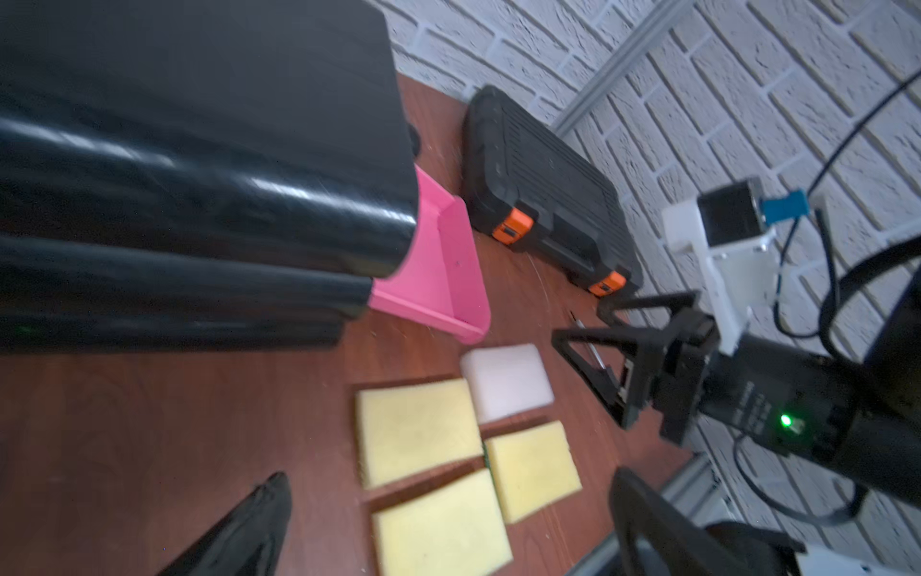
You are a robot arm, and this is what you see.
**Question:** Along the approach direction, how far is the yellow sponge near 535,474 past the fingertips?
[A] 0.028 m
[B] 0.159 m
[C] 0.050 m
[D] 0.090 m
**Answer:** B

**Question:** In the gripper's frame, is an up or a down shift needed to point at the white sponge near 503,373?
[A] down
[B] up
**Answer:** A

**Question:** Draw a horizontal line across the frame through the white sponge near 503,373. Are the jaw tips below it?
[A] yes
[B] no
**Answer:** A

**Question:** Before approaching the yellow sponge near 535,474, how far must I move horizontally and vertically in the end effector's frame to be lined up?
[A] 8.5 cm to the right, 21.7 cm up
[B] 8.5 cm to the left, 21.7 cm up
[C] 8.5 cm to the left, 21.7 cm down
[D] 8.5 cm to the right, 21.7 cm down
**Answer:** D

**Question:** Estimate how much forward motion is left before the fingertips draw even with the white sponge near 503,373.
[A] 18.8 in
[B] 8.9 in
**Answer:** B

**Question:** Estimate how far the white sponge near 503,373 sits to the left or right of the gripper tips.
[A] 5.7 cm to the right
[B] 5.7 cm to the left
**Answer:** A

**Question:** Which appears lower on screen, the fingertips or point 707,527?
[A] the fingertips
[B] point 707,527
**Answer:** B

